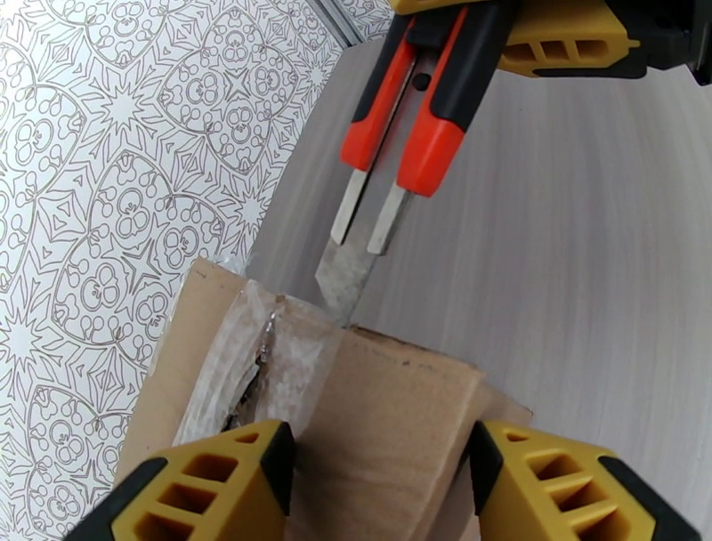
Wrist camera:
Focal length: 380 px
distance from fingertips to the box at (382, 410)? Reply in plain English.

My estimate: 1.5 centimeters.

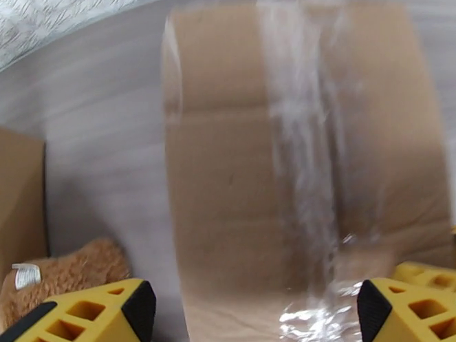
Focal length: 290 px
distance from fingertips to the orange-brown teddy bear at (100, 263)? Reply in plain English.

My estimate: 19.2 centimeters.

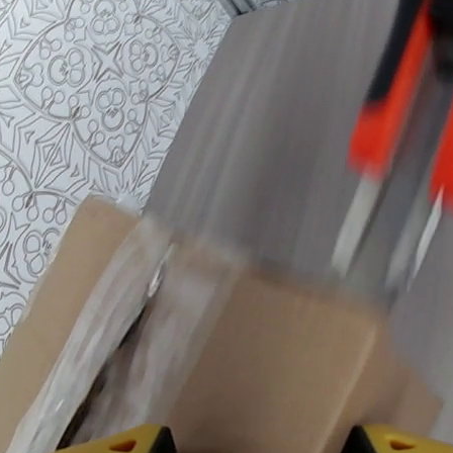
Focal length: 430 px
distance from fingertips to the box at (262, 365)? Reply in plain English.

My estimate: 2.1 centimeters.

